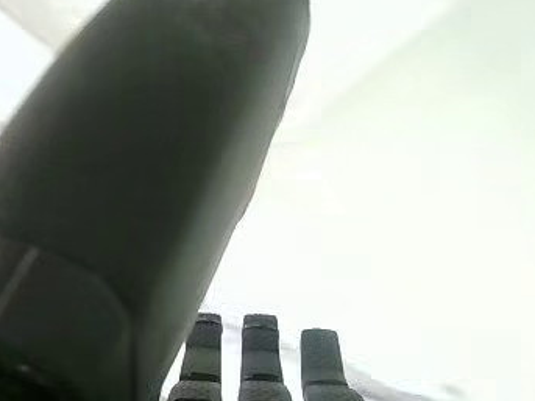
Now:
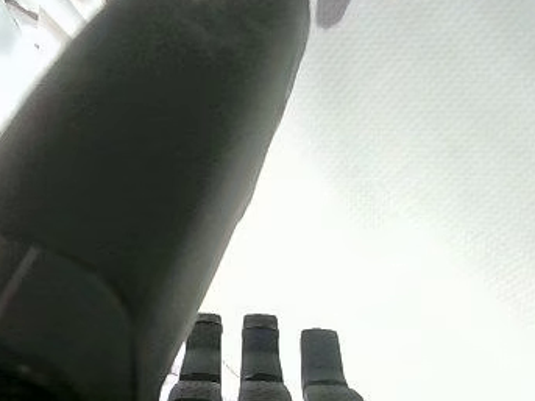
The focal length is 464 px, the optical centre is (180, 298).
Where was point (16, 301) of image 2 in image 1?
on the gripper
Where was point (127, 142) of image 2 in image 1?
on the gripper
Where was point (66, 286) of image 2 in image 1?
on the gripper
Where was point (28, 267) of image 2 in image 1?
on the gripper
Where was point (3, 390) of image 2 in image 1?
on the gripper
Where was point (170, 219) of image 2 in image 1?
on the gripper
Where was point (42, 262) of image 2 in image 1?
on the gripper
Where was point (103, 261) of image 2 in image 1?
on the gripper
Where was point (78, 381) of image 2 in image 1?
on the gripper
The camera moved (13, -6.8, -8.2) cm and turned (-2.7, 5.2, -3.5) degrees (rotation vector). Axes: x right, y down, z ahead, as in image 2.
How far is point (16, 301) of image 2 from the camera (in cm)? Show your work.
Same point in image 1: it moves with the camera, so can't triangulate
Depth ≈ 5.1 cm
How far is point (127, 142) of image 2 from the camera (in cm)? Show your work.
Same point in image 1: it moves with the camera, so can't triangulate
Depth ≈ 6.1 cm
